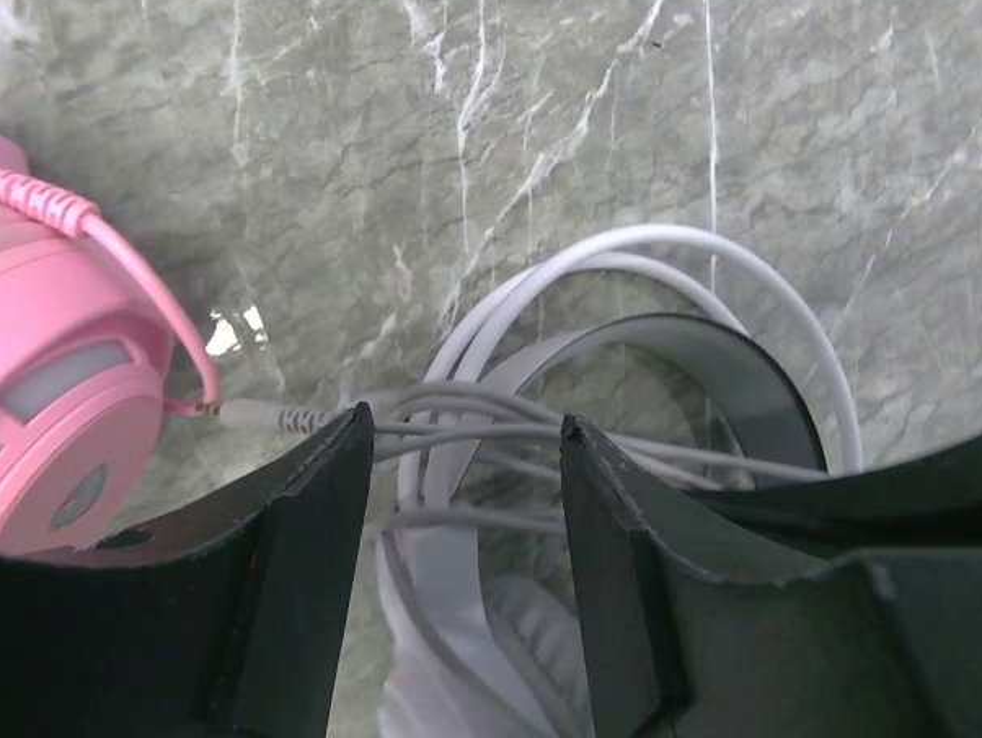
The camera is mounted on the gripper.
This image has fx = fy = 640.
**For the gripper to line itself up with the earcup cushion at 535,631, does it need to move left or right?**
Right

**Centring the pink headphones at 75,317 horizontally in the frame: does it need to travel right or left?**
Right

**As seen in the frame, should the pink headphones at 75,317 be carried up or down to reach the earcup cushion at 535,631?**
Down

